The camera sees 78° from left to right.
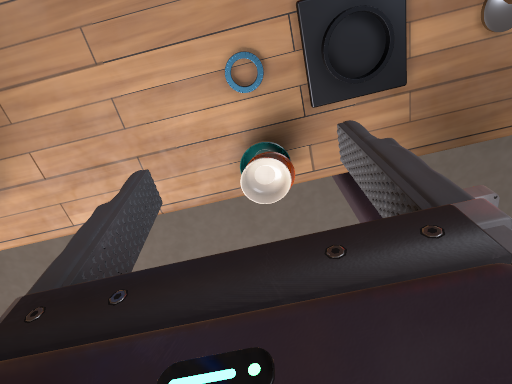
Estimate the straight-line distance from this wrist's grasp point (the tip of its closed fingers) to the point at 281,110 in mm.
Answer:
448

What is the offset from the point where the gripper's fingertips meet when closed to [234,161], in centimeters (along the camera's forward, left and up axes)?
(46.7, 3.8, 4.8)

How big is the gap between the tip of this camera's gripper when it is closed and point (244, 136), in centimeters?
45.3

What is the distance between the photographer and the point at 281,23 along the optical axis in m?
0.538

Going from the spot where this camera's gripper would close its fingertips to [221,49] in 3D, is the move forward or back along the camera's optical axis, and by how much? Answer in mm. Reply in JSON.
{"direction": "forward", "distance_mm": 368}

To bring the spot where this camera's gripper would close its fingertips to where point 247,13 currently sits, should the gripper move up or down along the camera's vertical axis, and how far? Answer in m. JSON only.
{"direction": "up", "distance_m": 0.285}

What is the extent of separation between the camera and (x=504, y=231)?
7.7 centimetres

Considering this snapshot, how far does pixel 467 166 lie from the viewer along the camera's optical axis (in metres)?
1.526

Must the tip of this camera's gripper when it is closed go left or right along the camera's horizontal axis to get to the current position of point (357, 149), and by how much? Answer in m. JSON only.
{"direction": "right", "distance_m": 0.053}

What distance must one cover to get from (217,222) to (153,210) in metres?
1.455

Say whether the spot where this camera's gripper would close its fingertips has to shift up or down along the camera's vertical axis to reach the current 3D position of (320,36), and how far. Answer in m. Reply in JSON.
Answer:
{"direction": "up", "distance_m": 0.250}

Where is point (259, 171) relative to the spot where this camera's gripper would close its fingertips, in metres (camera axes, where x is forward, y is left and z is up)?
(0.377, -0.012, 0.021)

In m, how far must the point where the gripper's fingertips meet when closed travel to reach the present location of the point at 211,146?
0.464

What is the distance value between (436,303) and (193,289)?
0.047 meters

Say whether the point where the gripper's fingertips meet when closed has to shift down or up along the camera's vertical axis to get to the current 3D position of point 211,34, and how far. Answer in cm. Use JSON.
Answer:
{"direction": "up", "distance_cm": 25.6}

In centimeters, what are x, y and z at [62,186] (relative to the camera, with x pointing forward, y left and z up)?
(66.3, 40.8, 1.2)

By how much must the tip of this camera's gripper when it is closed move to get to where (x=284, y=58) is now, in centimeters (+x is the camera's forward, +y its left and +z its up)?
(37.9, -5.7, 22.4)

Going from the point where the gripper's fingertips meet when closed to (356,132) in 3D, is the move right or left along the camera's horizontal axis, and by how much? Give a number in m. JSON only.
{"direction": "right", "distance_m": 0.056}

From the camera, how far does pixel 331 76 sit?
1.864ft

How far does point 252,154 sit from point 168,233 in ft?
3.726
